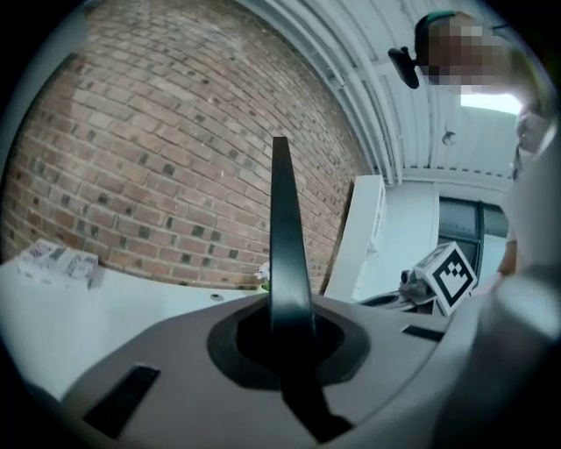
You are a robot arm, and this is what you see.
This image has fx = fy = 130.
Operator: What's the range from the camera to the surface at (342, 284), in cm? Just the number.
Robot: 103.5
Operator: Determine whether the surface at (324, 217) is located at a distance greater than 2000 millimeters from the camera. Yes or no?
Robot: no
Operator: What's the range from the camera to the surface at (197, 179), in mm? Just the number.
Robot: 444
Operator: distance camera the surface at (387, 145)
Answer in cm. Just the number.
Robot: 135.8
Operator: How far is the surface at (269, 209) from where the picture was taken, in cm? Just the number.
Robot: 68.2
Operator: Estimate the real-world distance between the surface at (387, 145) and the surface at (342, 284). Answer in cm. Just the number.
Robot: 191.7
